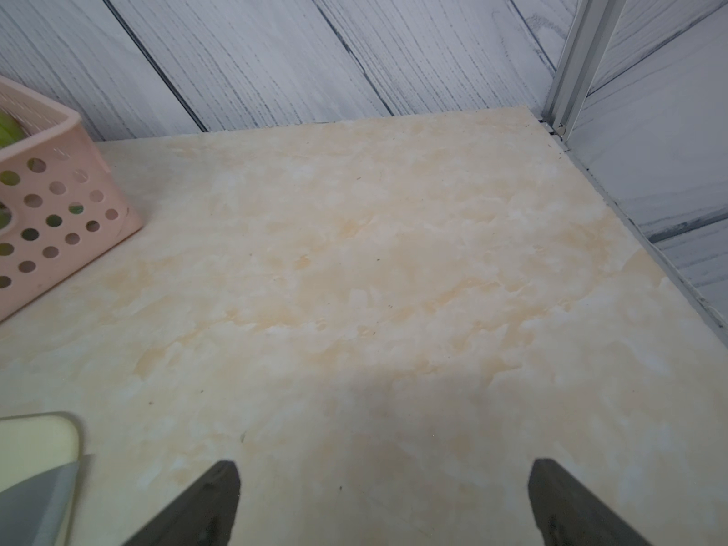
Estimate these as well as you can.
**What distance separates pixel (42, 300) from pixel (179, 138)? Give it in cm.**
19.4 cm

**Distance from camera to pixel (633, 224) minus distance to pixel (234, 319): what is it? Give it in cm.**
8.5 cm

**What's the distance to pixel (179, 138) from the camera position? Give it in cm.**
34.5 cm

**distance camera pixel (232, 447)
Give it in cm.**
15.6 cm

